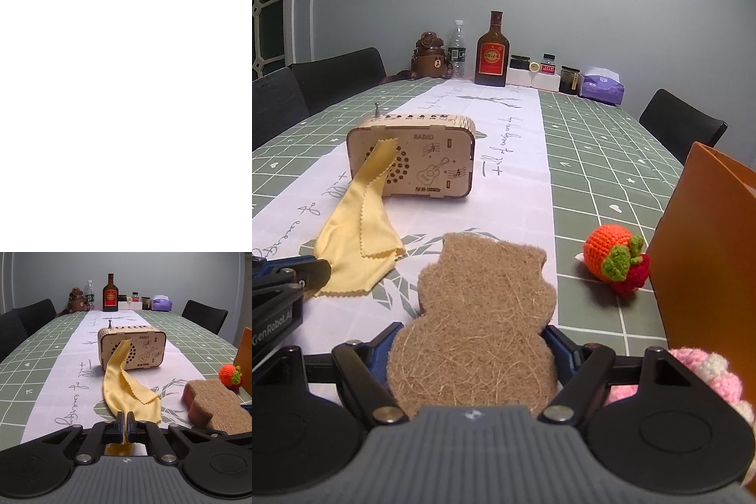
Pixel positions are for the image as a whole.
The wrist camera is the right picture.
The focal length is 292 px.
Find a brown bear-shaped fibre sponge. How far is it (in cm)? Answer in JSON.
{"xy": [479, 310], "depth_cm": 13.1}
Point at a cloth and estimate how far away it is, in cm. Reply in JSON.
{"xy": [363, 233], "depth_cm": 21.2}
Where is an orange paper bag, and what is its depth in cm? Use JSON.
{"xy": [723, 264], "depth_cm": 12.1}
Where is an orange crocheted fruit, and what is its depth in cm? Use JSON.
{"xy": [615, 252], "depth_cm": 17.3}
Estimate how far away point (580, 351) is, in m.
0.099
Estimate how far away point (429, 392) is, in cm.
10.0
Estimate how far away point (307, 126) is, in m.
0.439
